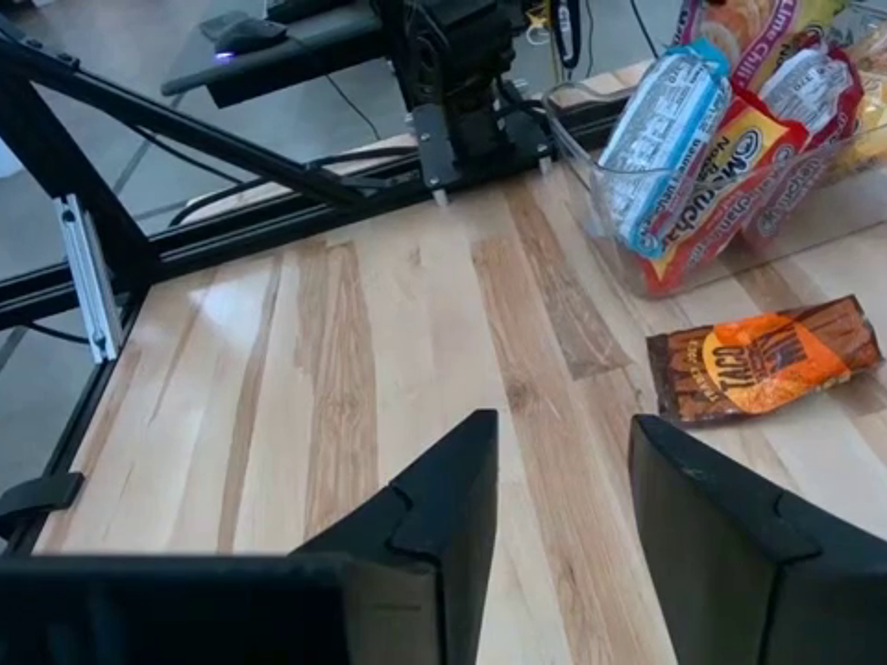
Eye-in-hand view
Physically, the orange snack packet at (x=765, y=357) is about 11.9 centimeters in length.
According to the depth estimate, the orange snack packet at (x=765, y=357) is 35.0 centimeters from the camera.
